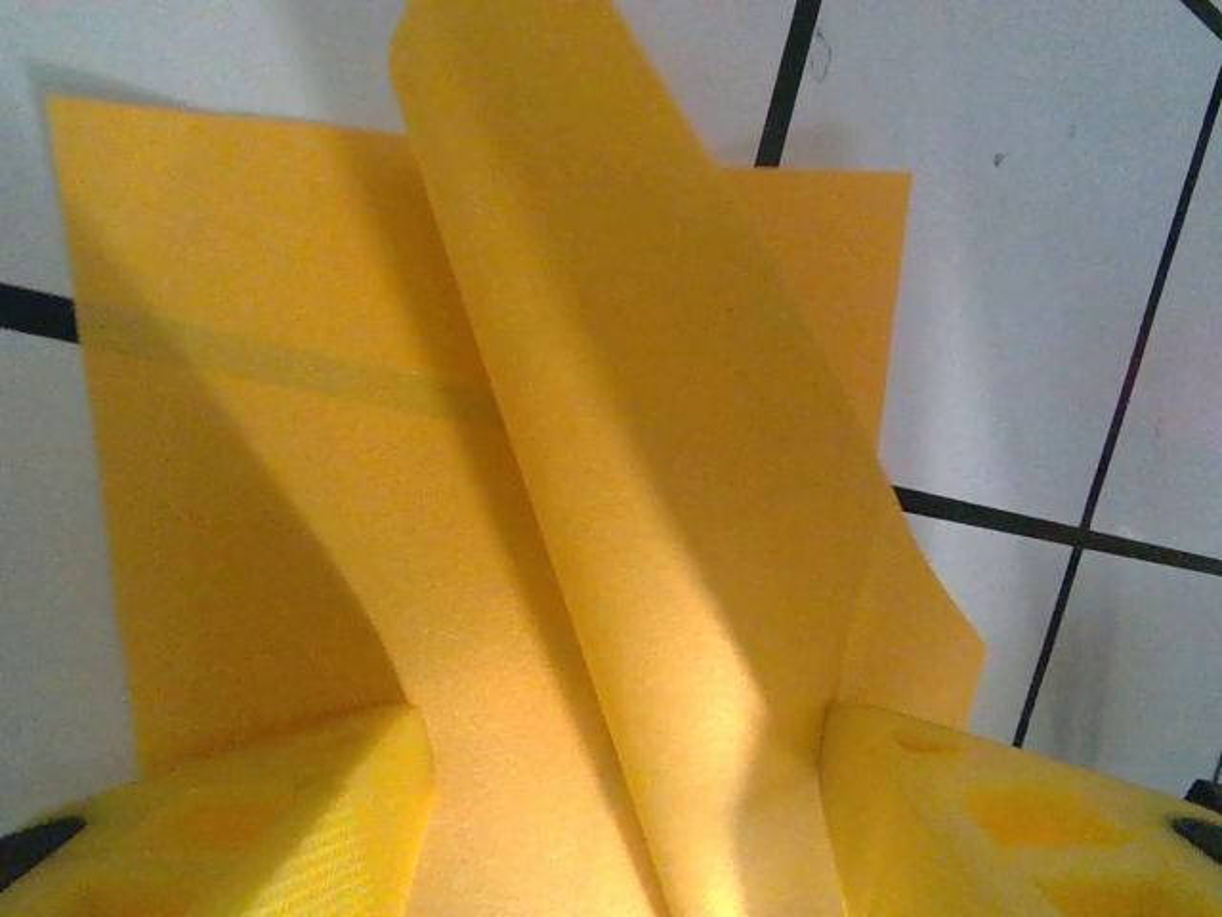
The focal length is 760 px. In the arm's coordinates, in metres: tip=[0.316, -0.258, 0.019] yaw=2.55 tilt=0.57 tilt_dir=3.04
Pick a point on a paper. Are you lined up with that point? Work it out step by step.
Paper: pixel (573, 478)
Going straight down, the gripper lands at: (605, 724)
Error right in the picture ≈ -0.005 m
Error up in the picture ≈ 0.033 m
Picture right, in the arm's axes = (cos(yaw), sin(yaw)) = (cos(2.55), sin(2.55)) = (-0.830, 0.558)
Picture up, in the arm's axes = (-sin(yaw), cos(yaw)) = (-0.558, -0.830)
Move = error right × picture right + error up × picture up = -0.005 × (-0.830, 0.558) + 0.033 × (-0.558, -0.830) = (-0.014, -0.030) m
Goal = tip + move = (0.316, -0.258) + (-0.014, -0.030) = (0.302, -0.288) m
Distance to move = √((-0.014)² + (-0.030)²) = 0.033 m
Lined up (within 0.02 m)? 0.033 ≥ 0.02, so no
